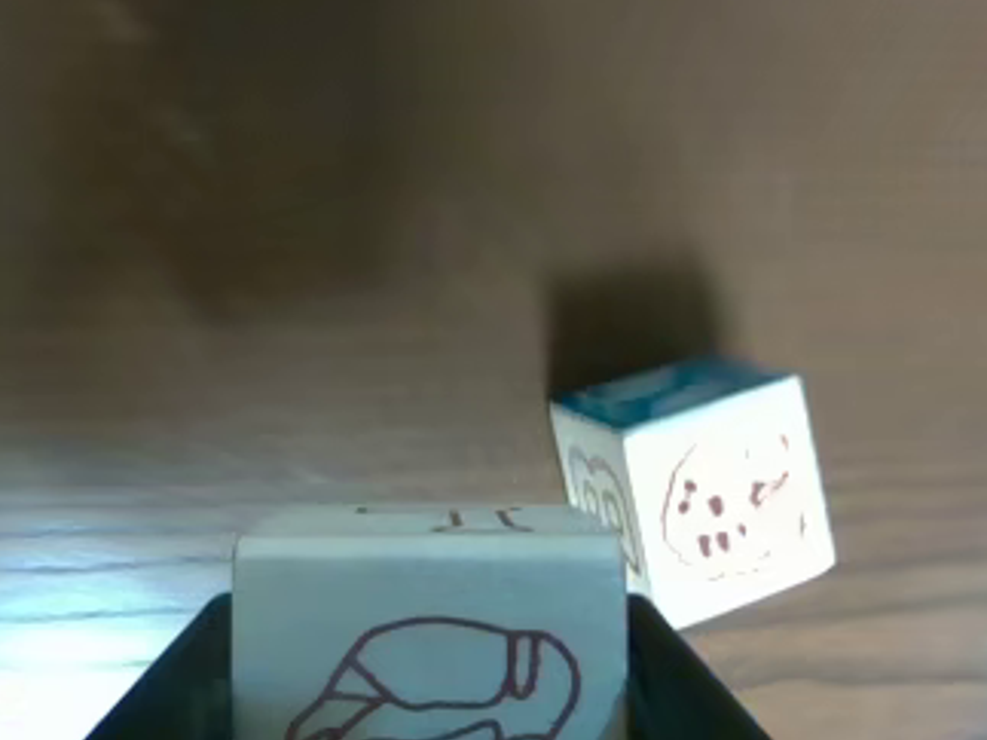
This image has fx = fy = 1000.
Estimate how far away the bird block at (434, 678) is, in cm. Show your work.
True size ≈ 3.0 cm
Edges: (233, 678), (624, 678)
Size in the image = 624 - 233 = 391 px
Depth = focal length · true size / size in the image = 1000 · 3.0 / 391 = 7.7 cm
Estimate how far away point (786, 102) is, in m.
0.18
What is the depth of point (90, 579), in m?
0.15
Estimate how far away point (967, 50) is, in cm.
19.1
